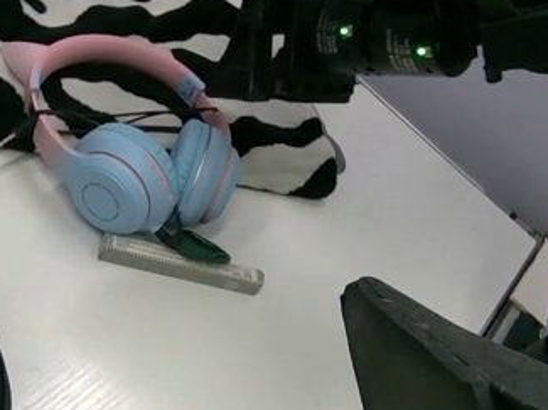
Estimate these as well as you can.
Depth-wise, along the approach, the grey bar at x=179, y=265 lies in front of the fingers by 214 mm.
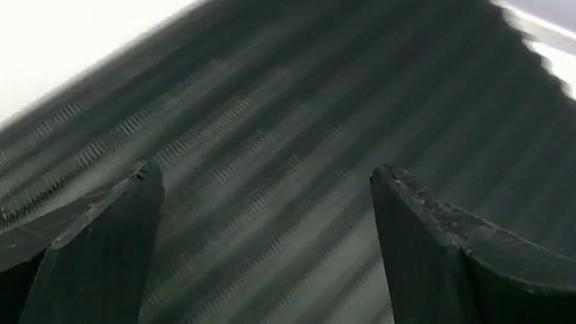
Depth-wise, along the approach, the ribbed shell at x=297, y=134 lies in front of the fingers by 67 mm.
